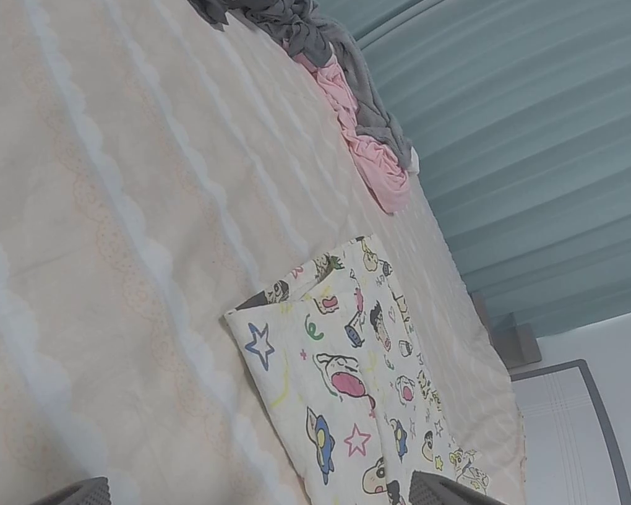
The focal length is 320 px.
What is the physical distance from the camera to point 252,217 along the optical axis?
25.4 cm

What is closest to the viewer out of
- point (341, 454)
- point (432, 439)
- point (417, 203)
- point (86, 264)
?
point (86, 264)

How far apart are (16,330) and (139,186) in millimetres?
107

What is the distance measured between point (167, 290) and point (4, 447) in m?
0.108

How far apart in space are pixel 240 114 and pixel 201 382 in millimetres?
261

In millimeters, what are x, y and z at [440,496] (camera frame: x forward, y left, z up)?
(72, -38, -65)

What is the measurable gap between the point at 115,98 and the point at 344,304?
23.2cm

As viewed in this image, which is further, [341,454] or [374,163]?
[374,163]

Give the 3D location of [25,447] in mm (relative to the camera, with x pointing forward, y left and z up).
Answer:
(73, 106, -67)

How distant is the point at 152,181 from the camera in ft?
0.592

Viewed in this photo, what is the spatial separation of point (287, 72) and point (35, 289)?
51.3 centimetres

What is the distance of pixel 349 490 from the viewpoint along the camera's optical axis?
0.204 meters

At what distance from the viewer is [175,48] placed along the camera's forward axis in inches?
10.55

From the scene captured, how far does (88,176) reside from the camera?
14.4 cm

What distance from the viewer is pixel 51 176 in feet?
0.413

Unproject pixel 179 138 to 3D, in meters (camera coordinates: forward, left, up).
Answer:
(0.219, 0.095, 0.086)

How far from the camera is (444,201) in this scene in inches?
61.51

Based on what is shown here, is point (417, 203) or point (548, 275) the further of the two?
point (548, 275)

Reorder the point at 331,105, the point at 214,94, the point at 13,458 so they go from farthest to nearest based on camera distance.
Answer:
the point at 331,105 → the point at 214,94 → the point at 13,458

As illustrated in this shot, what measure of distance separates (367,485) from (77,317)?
0.252m

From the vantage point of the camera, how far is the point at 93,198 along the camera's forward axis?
0.141 metres

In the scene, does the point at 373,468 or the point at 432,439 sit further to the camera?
the point at 432,439

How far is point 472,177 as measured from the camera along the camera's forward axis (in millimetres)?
1483
